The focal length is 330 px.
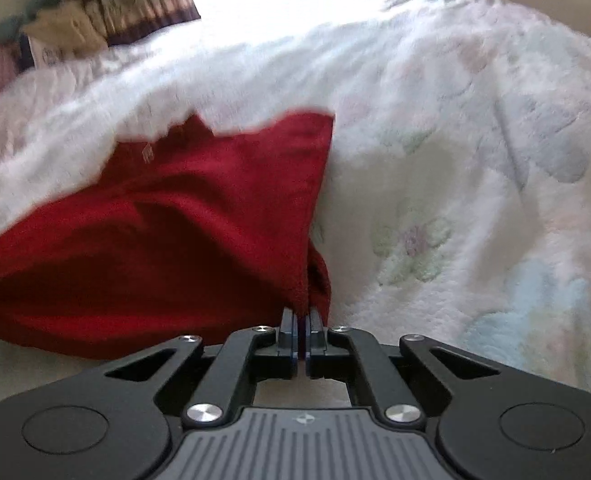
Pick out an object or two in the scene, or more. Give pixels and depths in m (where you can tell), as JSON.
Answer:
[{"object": "garment", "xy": [158, 240]}, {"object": "blanket", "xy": [485, 158], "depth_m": 0.258}]

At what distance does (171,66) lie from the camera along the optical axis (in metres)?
0.72

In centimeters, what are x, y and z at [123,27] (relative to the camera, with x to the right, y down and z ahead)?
(-95.4, -115.2, 139.6)

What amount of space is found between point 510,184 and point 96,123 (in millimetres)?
725

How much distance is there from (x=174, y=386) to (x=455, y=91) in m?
0.41

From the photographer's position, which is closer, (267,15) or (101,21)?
(267,15)

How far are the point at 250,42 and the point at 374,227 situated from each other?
662 millimetres

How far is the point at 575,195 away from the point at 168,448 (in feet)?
1.03

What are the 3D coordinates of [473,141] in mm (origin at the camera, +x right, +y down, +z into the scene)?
(166, -93, 275)

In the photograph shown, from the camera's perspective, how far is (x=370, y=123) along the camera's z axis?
0.32 meters

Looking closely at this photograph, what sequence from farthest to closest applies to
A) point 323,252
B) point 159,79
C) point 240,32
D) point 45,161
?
point 240,32
point 159,79
point 45,161
point 323,252

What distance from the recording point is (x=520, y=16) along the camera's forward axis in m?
0.57

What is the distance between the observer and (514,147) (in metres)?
0.27

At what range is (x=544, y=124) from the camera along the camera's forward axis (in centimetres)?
27.2

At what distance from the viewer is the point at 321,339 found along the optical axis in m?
0.10

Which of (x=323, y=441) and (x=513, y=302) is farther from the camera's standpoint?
(x=513, y=302)

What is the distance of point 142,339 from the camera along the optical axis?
0.18 metres

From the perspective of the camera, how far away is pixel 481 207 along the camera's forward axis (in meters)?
0.22
